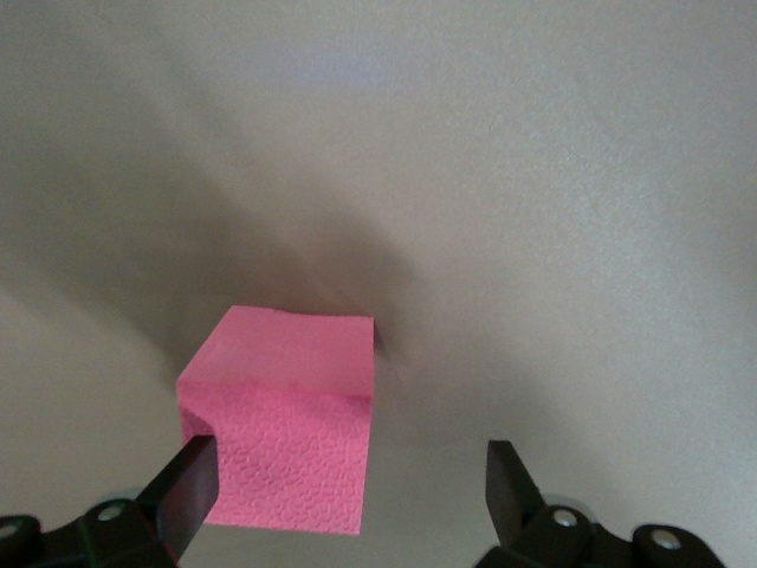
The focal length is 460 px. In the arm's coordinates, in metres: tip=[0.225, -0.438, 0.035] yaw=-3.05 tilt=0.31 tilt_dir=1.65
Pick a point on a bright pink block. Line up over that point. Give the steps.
Bright pink block: at (277, 383)
Where the gripper would land: (353, 462)
Gap right in the picture ≈ -0.021 m
Gap up in the picture ≈ 0.041 m
Picture right, in the arm's axes = (cos(yaw), sin(yaw)) = (cos(-3.05), sin(-3.05)) = (-0.996, -0.091)
Picture up, in the arm's axes = (-sin(yaw), cos(yaw)) = (0.091, -0.996)
Move = gap right × picture right + gap up × picture up = -0.021 × (-0.996, -0.091) + 0.041 × (0.091, -0.996) = (0.025, -0.039) m
Goal = tip + move = (0.225, -0.438) + (0.025, -0.039) = (0.250, -0.477) m
Distance to move = √(0.025² + (-0.039)²) = 0.046 m
Lined up to begin with (within 0.02 m)? 0.046 ≥ 0.02, so no
